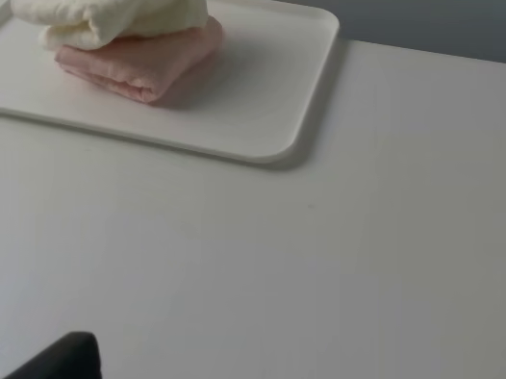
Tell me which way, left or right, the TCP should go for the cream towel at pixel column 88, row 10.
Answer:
To center on the cream towel at pixel column 88, row 10, the arm must translate left.
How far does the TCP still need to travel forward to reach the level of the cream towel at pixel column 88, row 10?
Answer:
In the pointing direction, the distance still to close between the jaws and the cream towel at pixel column 88, row 10 is 39.7 centimetres.
